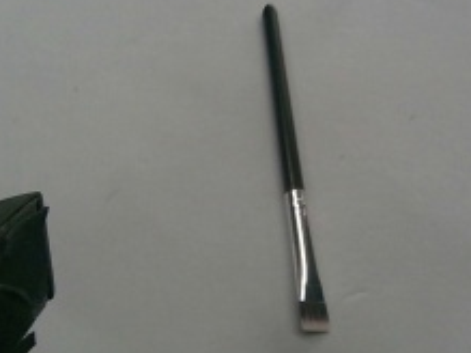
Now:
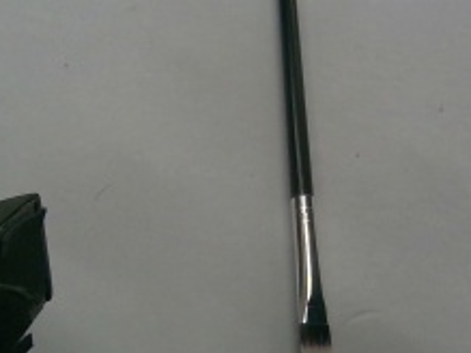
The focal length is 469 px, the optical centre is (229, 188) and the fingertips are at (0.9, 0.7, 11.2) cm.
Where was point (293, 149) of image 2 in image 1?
[284, 152]
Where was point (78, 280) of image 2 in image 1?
[87, 274]
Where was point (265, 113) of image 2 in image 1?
[257, 123]
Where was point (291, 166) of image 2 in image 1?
[282, 167]
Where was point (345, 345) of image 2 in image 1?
[341, 320]
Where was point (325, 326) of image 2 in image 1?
[323, 304]
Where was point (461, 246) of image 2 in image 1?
[442, 233]
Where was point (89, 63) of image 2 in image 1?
[95, 87]
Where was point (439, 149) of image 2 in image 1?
[415, 151]
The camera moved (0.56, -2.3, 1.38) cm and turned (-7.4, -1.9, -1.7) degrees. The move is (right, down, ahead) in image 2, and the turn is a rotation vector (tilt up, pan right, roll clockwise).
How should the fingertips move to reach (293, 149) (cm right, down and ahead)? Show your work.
Match in image 1: (284, 152)
Lens distortion: small
Without the rotation = (284, 152) rotated by (7.4, 1.9, 1.7) degrees = (303, 92)
Shift in y = 92 − 149 = -57 px
Pixels from centre = 92 − 188 = -96 px
Depth = (focal length × move down − pixels from centre × move ahead) ÷ shift = (469 × (-2.3) − (-96) × 1.38) ÷ (-57) = (-1078.7 − (-132.48)) ÷ (-57) = -946.22 ÷ (-57) = 16.6 cm
Right of the camera = (x − centre x) × depth ÷ focal length = (293 − 229) × 16.6 ÷ 469 = 2.3 cm
Down from the camera = (y − centre y) × depth ÷ focal length = (149 − 188) × 16.6 ÷ 469 = -1.4 cm
From the fingertips = (right, down, depth) − fingertips = (2.3, -1.4, 16.6) − (0.9, 0.7, 11.2) = (1.4, -2.1, 5.4) cm
Between the fingers? no
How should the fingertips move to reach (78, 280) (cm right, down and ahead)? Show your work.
Match in image 1: (87, 274)
Lens distortion: small
Without the rotation = (87, 274) rotated by (7.4, 1.9, 1.7) degrees = (104, 208)
Shift in y = 208 − 280 = -72 px
Pixels from centre = 208 − 188 = 20 px
Depth = (focal length × move down − pixels from centre × move ahead) ÷ shift = (469 × (-2.3) − 20 × 1.38) ÷ (-72) = (-1078.7 − 27.6) ÷ (-72) = -1106.3 ÷ (-72) = 15.4 cm
Right of the camera = (x − centre x) × depth ÷ focal length = (78 − 229) × 15.4 ÷ 469 = -5.0 cm
Down from the camera = (y − centre y) × depth ÷ focal length = (280 − 188) × 15.4 ÷ 469 = 3.0 cm
From the fingertips = (right, down, depth) − fingertips = (-5.0, 3.0, 15.4) − (0.9, 0.7, 11.2) = (-5.9, 2.3, 4.2) cm
Between the fingers? no
